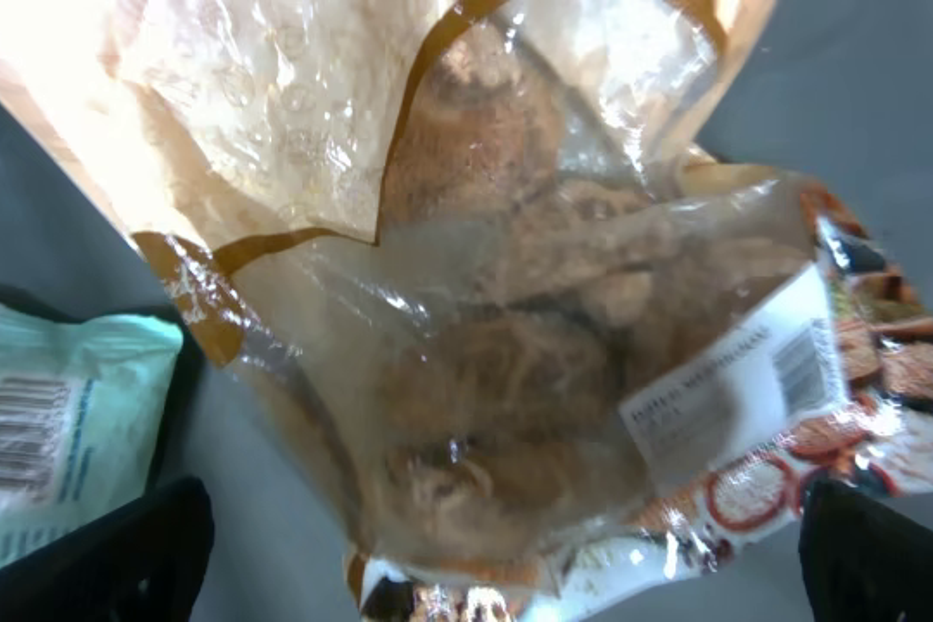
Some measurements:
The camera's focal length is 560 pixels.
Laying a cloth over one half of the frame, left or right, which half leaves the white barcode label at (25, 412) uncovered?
Right
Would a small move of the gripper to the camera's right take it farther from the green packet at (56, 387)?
Yes
